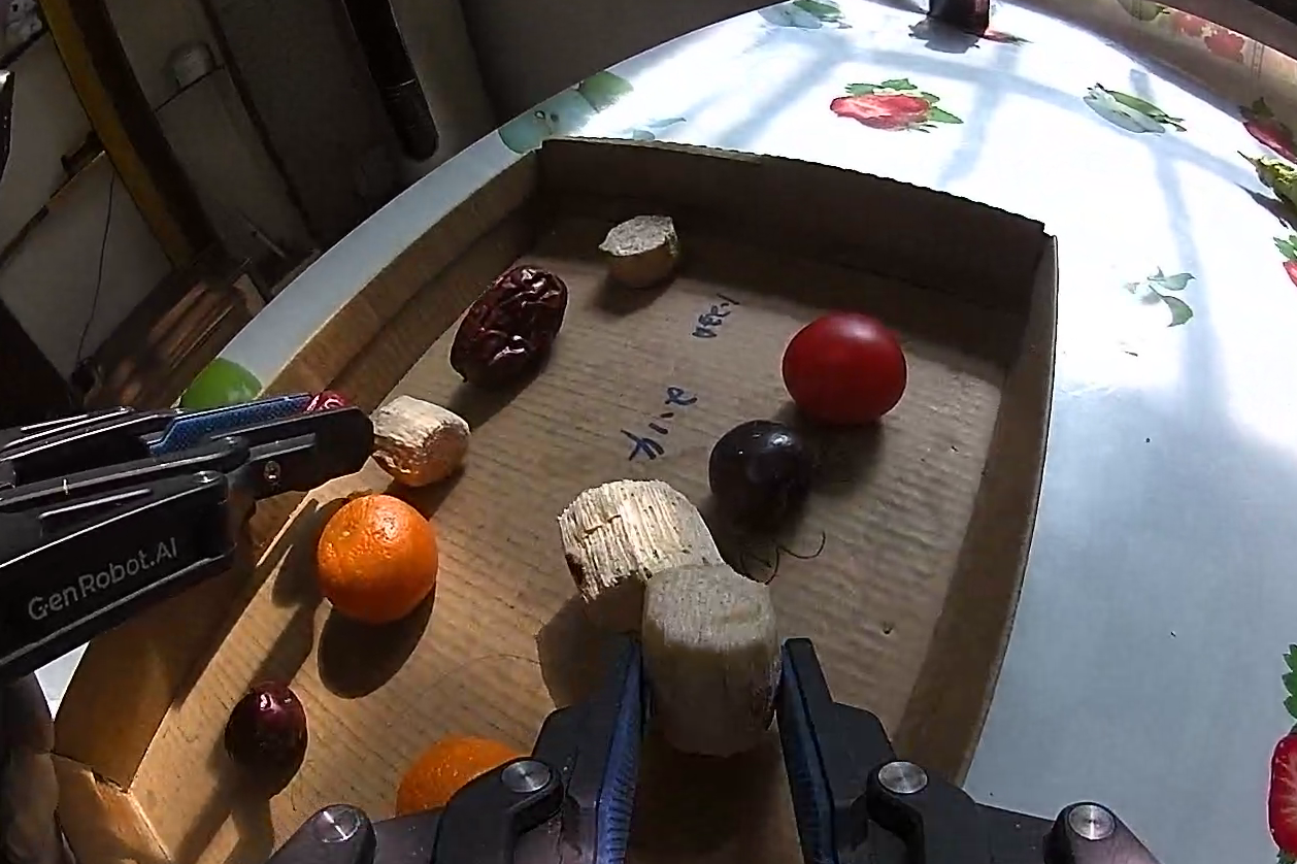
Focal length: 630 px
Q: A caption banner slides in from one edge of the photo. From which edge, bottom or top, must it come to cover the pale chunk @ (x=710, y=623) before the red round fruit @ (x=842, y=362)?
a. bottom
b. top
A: a.
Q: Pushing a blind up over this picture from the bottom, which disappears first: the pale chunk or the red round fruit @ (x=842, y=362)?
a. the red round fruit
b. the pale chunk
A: b.
